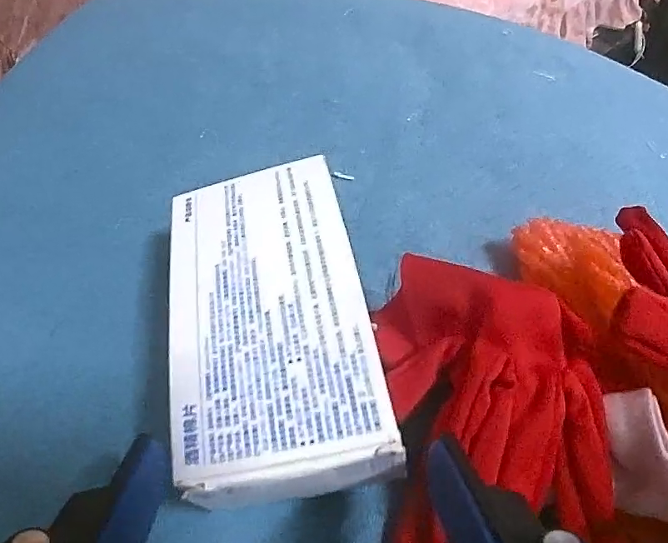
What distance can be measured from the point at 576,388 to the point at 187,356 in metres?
0.108

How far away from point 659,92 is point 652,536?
1.443ft

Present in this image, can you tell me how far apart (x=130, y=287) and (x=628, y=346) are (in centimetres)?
17.1

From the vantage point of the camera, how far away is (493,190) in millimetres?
247

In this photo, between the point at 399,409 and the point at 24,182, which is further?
the point at 24,182

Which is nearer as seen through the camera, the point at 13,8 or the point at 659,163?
the point at 659,163

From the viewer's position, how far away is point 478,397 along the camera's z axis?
132 millimetres

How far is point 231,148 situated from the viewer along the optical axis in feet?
0.780

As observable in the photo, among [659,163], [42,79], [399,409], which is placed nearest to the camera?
[399,409]

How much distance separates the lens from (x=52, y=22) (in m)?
0.641

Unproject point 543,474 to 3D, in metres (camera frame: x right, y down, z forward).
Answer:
(0.058, 0.053, 0.123)

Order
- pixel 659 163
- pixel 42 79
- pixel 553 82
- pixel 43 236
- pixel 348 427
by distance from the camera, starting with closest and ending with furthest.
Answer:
pixel 348 427 → pixel 43 236 → pixel 42 79 → pixel 659 163 → pixel 553 82

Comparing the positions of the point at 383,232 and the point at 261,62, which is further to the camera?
the point at 261,62

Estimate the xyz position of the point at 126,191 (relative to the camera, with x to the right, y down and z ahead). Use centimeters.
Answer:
(-9.1, -3.7, 21.2)

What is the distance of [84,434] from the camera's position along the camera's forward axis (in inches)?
5.61

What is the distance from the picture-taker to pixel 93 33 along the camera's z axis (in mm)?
313

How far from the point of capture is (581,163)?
282mm

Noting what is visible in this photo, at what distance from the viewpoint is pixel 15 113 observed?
24.5cm

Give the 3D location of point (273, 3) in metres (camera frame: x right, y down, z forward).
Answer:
(-0.044, -0.213, 0.365)

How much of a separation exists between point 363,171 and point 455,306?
109mm

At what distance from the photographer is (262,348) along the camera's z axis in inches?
5.08

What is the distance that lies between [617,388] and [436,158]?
156 millimetres

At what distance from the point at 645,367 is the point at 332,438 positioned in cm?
9.7
